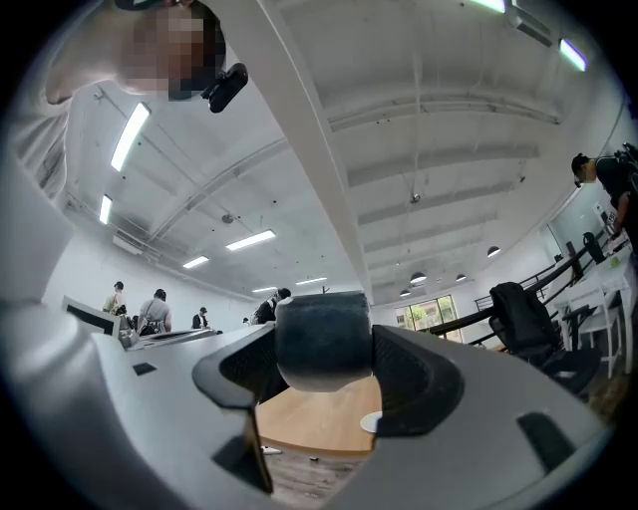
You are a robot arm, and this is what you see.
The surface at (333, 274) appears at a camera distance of 7.16 m.
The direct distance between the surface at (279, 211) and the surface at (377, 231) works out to 2.91 m.
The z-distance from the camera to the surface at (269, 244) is 4.59 m.
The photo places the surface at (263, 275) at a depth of 6.60 m.
